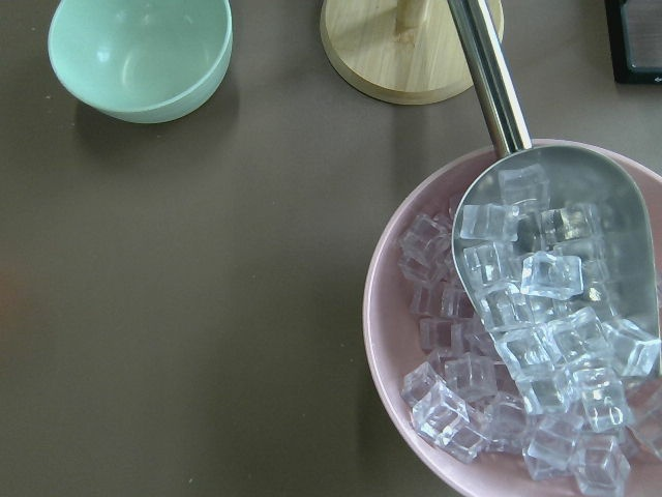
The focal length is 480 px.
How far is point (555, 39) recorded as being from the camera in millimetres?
389

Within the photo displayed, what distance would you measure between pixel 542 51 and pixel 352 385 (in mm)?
305

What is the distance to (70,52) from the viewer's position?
1.145 ft

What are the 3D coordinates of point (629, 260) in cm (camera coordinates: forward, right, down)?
(25.0, 15.6, 0.7)

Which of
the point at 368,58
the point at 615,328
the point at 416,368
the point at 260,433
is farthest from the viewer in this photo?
the point at 368,58

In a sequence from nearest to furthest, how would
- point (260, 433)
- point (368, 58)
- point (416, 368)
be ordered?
point (416, 368), point (260, 433), point (368, 58)

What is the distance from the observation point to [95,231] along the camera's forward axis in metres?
0.364

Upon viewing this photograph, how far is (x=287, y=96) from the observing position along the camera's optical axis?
15.17 inches

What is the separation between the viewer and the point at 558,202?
0.264 m

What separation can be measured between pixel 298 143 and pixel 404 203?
0.145 metres

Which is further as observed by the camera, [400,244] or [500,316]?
[400,244]

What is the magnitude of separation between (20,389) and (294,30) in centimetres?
34.7

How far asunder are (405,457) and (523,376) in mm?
113

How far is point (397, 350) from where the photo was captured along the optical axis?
0.976ft

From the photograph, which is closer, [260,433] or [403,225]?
[403,225]

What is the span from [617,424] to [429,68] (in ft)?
0.893

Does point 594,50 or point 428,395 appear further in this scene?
point 594,50

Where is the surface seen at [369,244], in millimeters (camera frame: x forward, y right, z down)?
(354, 29, -1)

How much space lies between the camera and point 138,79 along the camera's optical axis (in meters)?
0.382

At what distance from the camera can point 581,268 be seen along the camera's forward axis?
0.254 metres

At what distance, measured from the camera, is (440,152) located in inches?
14.52

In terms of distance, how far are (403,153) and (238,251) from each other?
0.147 m

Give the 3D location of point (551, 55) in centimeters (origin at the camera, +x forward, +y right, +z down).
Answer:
(38.6, 17.9, -15.5)
